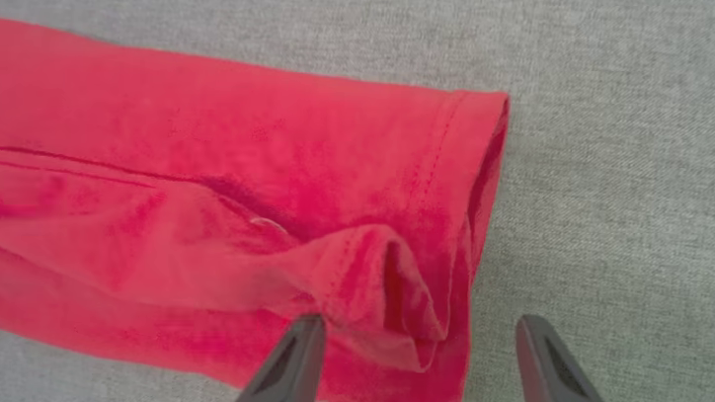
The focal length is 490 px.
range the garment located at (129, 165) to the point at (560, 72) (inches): 6.0
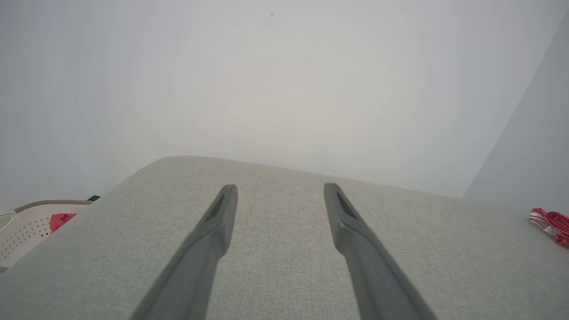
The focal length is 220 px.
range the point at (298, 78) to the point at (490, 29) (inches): 18.9
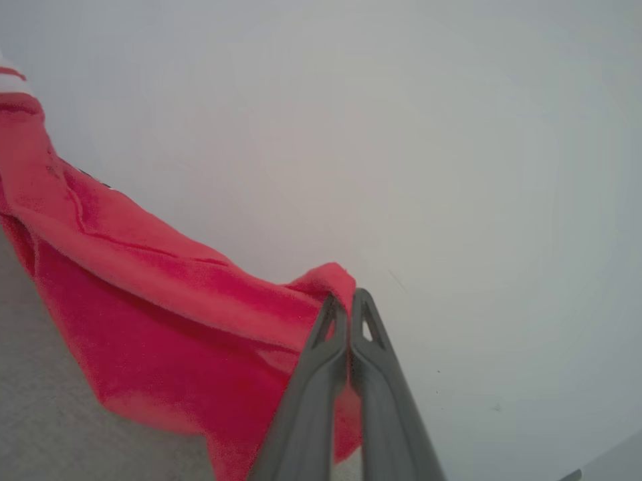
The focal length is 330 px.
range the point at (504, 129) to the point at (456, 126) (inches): 1.6
